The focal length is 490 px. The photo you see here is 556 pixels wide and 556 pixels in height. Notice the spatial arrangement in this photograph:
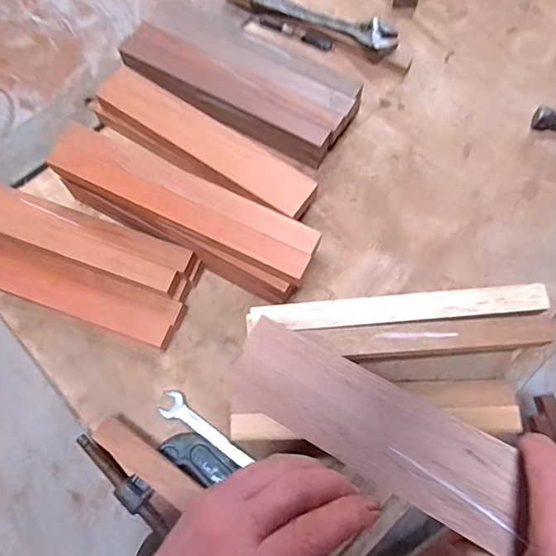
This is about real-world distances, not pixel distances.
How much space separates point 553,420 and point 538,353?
51.0cm

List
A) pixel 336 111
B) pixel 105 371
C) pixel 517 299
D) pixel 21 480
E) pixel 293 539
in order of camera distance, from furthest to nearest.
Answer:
pixel 21 480 → pixel 336 111 → pixel 105 371 → pixel 517 299 → pixel 293 539

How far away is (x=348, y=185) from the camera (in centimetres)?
69.1

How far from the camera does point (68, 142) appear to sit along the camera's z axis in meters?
0.558

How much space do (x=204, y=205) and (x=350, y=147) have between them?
0.862ft

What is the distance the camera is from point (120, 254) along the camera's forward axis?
0.586 meters

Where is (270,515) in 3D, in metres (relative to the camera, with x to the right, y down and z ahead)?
(-0.004, 0.122, 0.250)

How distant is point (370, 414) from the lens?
0.314 metres

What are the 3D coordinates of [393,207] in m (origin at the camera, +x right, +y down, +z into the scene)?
(0.160, -0.097, 0.678)

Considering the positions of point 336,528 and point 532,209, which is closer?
point 336,528

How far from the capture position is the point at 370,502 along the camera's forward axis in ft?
0.863

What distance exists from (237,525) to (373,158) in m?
0.564

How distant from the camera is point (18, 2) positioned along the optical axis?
5.690ft

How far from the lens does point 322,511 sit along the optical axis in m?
0.253

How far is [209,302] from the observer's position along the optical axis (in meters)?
0.630

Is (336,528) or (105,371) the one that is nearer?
(336,528)

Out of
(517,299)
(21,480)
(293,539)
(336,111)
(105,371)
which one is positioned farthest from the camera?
(21,480)

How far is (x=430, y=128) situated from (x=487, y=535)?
581 millimetres

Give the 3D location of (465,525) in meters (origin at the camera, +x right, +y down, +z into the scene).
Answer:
(0.110, 0.145, 0.285)

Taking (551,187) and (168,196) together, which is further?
(551,187)

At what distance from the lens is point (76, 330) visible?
0.609 metres

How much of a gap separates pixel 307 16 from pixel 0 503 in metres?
1.278

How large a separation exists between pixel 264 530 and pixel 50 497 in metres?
1.178
